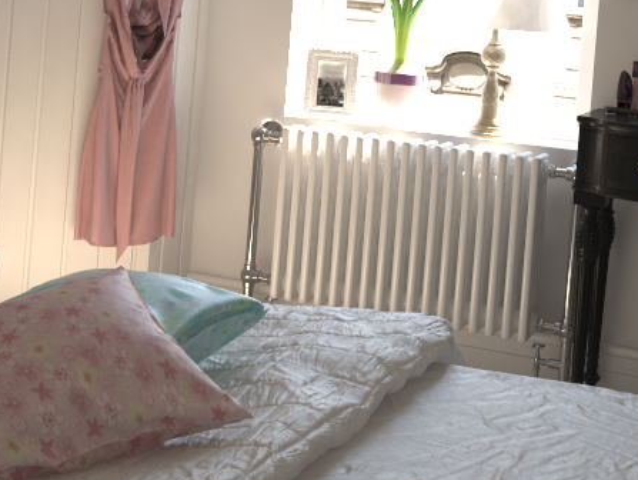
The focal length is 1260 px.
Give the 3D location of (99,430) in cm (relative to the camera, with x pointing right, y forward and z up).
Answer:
(-26, 156, -22)

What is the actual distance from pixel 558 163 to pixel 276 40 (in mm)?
960

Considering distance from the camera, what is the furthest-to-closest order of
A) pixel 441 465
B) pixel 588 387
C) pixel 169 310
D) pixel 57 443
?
pixel 588 387 > pixel 169 310 > pixel 441 465 > pixel 57 443

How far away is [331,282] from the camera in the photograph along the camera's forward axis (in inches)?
150

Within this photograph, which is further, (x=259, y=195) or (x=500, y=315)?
(x=259, y=195)

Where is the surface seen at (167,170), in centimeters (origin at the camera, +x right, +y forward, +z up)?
(-46, 385, 21)

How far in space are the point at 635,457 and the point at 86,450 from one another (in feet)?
2.53

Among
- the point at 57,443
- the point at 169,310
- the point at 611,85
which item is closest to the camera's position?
the point at 57,443

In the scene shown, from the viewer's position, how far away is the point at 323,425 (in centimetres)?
171

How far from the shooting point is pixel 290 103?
400 centimetres

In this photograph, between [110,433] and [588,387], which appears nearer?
[110,433]

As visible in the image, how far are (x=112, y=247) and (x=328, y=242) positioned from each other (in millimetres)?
651

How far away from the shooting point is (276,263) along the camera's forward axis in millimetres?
3878

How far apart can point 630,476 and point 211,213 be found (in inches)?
98.7

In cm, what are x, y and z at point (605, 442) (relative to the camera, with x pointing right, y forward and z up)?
(41, 188, -28)

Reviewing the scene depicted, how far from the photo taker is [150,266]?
3917 mm

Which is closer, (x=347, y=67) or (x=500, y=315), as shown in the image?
(x=500, y=315)

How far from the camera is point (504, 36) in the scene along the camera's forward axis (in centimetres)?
393

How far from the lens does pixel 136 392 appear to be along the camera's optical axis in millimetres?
1579

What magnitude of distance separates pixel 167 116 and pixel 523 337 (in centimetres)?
122

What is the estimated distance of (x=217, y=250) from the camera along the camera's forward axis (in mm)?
4128

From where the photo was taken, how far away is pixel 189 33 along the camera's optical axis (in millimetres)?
3907

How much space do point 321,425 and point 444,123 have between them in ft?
8.08
